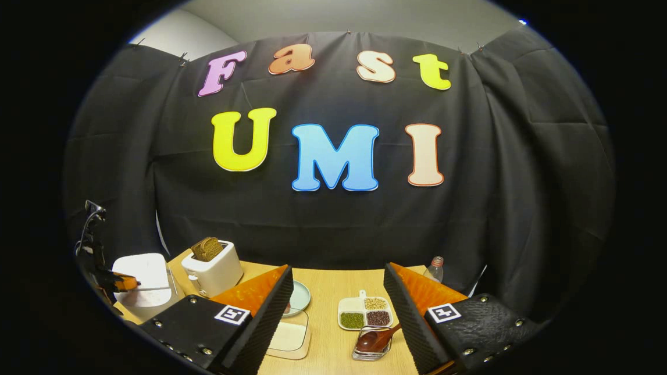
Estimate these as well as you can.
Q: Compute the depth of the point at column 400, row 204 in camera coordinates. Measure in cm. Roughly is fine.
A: 72
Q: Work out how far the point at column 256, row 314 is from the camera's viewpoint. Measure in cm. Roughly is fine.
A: 7
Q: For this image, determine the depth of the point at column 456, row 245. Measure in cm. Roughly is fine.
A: 68
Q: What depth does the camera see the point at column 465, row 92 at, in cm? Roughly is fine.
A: 68
